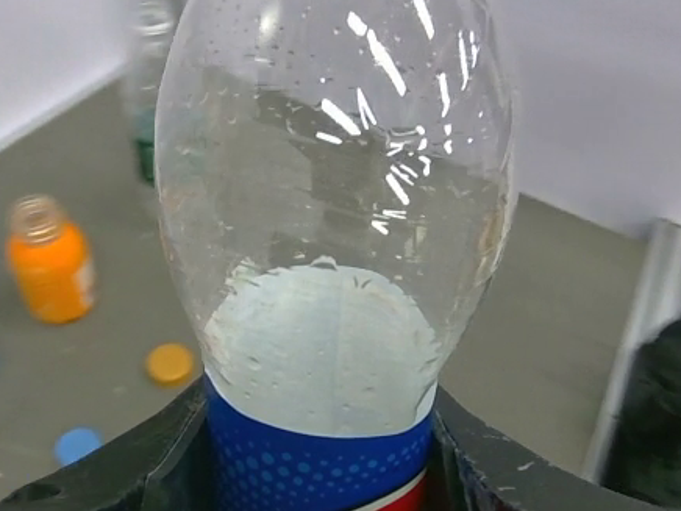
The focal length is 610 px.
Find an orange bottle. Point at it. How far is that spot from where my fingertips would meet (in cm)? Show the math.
Where the fingertips would meet: pixel (316, 378), depth: about 14.9 cm
Orange bottle: pixel (49, 260), depth: about 50.2 cm
Ahead = object depth - fingertip depth = 50.2 - 14.9 = 35.3 cm
Right of the fingertips: about -21.9 cm
Down from the fingertips: about -5.2 cm
Distance = sqrt(ahead^2 + right^2 + down^2) = sqrt(35.3^2 + (-21.9)^2 + (-5.2)^2) = 41.9 cm
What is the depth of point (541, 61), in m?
0.67
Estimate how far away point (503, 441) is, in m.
0.10
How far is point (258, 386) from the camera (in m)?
0.08
